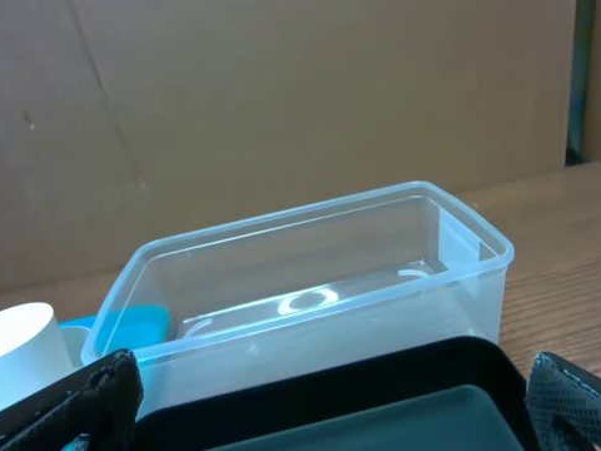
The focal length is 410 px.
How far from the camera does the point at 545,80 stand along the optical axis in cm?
57.8

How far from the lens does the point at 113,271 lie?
2.086 feet

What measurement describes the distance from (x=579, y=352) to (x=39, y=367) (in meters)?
0.423

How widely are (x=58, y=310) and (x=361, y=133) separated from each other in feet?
1.565

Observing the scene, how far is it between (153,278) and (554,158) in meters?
0.624

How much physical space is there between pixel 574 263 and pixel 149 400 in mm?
424

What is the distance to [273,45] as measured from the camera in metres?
0.529

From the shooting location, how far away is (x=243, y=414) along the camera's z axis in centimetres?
29.6

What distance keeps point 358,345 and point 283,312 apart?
158mm

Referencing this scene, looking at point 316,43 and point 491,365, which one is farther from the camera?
point 316,43

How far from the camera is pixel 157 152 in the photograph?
573 millimetres

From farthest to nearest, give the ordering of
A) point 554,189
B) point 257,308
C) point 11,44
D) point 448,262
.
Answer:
1. point 554,189
2. point 11,44
3. point 257,308
4. point 448,262

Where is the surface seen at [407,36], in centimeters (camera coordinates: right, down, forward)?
(14.6, -25.5, 53.7)

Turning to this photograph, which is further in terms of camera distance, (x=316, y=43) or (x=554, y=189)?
(x=554, y=189)

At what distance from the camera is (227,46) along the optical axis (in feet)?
1.720

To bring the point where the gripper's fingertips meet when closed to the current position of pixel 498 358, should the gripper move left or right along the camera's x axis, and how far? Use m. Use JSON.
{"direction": "right", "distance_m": 0.131}

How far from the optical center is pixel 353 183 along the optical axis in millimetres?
618

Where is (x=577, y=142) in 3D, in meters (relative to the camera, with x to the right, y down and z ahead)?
(0.461, -0.138, 0.635)

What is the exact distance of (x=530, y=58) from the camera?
0.563m

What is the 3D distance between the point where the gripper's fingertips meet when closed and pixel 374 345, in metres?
0.216

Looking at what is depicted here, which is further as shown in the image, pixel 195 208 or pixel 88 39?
pixel 195 208

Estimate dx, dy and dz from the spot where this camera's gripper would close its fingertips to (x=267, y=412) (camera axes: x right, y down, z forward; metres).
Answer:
(-0.031, 0.102, 0.203)

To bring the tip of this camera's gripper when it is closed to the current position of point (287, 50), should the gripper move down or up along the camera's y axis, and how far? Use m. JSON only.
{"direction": "up", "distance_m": 0.263}

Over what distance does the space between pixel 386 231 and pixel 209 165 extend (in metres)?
0.279

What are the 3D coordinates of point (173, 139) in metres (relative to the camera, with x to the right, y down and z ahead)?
(-0.172, -0.117, 0.568)

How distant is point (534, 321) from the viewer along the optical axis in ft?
1.145

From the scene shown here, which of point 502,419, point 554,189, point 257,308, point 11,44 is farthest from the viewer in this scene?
point 554,189
